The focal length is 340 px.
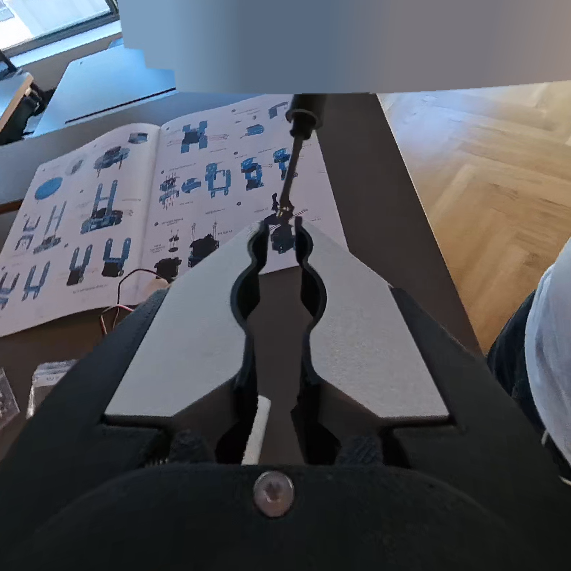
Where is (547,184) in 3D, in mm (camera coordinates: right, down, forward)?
(1092, -432, 1404)

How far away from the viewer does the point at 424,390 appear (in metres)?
0.071

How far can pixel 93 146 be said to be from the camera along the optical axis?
47.2 cm

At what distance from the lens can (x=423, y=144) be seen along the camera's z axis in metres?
1.665

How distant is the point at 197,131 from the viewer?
441 millimetres

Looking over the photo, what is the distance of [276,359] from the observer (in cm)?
27.6

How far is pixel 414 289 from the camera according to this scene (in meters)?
0.273

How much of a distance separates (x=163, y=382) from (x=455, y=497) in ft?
0.178

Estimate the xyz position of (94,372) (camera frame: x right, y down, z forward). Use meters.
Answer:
(-0.041, 0.018, 0.074)

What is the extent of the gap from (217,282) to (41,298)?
356 millimetres

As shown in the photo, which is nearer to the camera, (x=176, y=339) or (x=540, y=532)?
(x=540, y=532)

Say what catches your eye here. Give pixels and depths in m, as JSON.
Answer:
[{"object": "black-handled screwdriver", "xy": [293, 163], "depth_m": 0.144}, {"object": "small black servo motor", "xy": [281, 237], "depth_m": 0.328}, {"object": "open white instruction booklet", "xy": [87, 199], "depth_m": 0.415}]

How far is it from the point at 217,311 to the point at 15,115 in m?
2.495

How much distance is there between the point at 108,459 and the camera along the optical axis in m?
0.061

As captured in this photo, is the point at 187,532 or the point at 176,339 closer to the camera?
the point at 187,532

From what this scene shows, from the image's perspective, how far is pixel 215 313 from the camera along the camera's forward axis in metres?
0.088

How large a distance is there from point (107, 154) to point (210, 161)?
15.3cm

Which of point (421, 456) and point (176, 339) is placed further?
point (176, 339)
